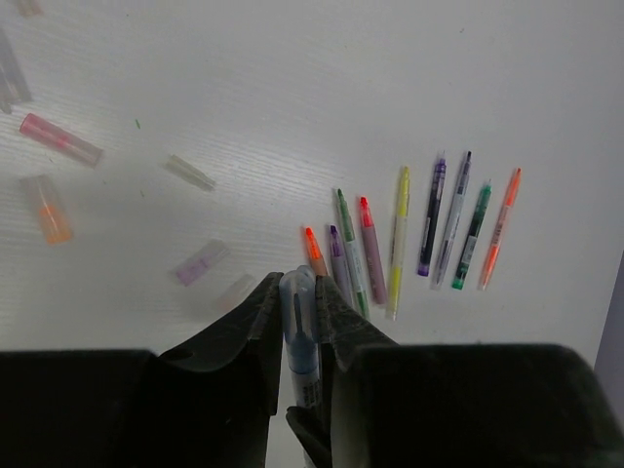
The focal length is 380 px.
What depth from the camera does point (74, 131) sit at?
22.0 cm

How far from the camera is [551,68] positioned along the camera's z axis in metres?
0.43

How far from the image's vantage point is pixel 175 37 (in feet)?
0.78

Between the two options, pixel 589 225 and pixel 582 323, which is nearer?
pixel 589 225

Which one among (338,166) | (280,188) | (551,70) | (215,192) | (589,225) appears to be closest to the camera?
(215,192)

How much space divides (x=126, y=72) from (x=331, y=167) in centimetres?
15.6

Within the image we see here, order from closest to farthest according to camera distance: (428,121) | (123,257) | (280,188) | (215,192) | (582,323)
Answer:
1. (123,257)
2. (215,192)
3. (280,188)
4. (428,121)
5. (582,323)

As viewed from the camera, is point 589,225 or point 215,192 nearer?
point 215,192

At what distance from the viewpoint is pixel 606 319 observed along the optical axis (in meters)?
0.63

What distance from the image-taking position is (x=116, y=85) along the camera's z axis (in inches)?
8.91

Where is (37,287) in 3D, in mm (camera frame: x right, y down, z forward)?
(-163, 28, 222)

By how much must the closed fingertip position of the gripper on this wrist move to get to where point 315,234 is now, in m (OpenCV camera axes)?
(0.006, -0.020, 0.162)

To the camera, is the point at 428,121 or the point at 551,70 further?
the point at 551,70

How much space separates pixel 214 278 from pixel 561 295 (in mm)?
484

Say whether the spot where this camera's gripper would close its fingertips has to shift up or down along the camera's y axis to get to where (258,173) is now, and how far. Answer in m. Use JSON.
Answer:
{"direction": "up", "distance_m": 0.065}

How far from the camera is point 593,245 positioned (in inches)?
21.51

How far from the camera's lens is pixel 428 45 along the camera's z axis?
339mm

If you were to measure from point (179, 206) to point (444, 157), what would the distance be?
0.25 metres

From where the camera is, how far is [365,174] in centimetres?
32.6

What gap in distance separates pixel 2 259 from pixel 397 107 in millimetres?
303

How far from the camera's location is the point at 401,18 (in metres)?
0.32

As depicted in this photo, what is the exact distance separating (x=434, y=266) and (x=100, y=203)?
30.0 centimetres

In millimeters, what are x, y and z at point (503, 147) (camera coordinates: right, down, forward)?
(205, -100, 411)

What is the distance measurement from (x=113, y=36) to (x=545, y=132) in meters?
0.45

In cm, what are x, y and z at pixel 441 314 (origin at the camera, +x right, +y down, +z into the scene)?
(13.4, 7.9, 40.3)

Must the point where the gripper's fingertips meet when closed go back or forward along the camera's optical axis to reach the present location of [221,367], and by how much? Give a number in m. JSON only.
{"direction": "back", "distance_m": 0.089}

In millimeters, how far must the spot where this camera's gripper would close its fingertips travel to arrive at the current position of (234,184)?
144
